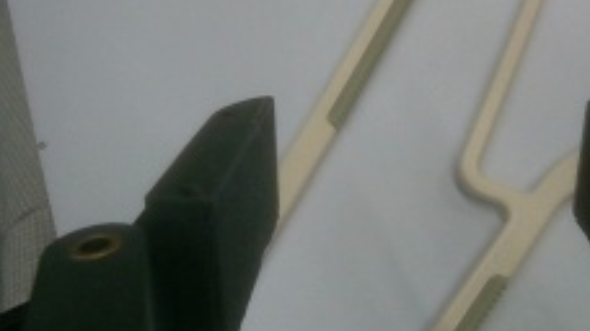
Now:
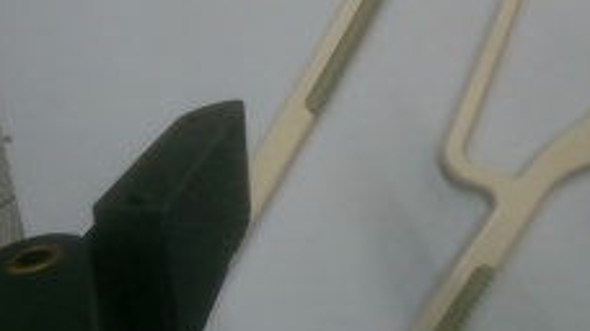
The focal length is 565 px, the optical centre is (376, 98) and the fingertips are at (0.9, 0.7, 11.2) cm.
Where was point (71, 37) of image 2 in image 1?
[102, 48]
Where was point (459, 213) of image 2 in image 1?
[474, 225]
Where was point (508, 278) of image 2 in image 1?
[522, 288]
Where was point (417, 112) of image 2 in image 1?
[435, 128]
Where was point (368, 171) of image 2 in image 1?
[387, 184]
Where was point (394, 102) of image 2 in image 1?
[412, 118]
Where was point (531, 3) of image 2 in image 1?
[543, 27]
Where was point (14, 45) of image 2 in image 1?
[48, 55]
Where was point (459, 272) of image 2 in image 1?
[474, 282]
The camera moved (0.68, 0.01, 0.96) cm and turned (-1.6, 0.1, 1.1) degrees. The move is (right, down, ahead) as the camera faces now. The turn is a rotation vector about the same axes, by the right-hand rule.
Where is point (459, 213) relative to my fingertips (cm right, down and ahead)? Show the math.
Match in image 1: (474, 225)
Lens distortion: small
Corrected for the turn = (474, 225) rotated by (1.6, -0.1, -1.1) degrees = (475, 207)
Disparity in x = 475 - 459 = 16 px
Pixels from centre = 475 - 376 = 99 px
Depth = (focal length × move right - pixels from centre × move ahead) / disparity = (565 × 0.68 - 99 × 0.96) / 16 = (384.2 - 95.04) / 16 = 289.16 / 16 = 18.1 cm
Right of the camera = (x - centre x) × depth / focal length = (459 - 376) × 18.1 / 565 = 2.7 cm
Down from the camera = (y - centre y) × depth / focal length = (213 - 98) × 18.1 / 565 = 3.7 cm
Offset = (right, down, depth) - fingertips = (2.7, 3.7, 18.1) - (0.9, 0.7, 11.2) = (1.8, 3.0, 6.9) cm
Between the fingers? no
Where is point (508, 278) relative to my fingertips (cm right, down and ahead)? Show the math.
Match in image 1: (522, 288)
Lens distortion: small
Corrected for the turn = (522, 288) rotated by (1.6, -0.1, -1.1) degrees = (523, 268)
Disparity in x = 523 - 508 = 15 px
Pixels from centre = 523 - 376 = 147 px
Depth = (focal length × move right - pixels from centre × move ahead) / disparity = (565 × 0.68 - 147 × 0.96) / 15 = (384.2 - 141.12) / 15 = 243.08 / 15 = 16.2 cm
Right of the camera = (x - centre x) × depth / focal length = (508 - 376) × 16.2 / 565 = 3.8 cm
Down from the camera = (y - centre y) × depth / focal length = (278 - 98) × 16.2 / 565 = 5.2 cm
Offset = (right, down, depth) - fingertips = (3.8, 5.2, 16.2) - (0.9, 0.7, 11.2) = (2.9, 4.5, 5.0) cm
Between the fingers? no
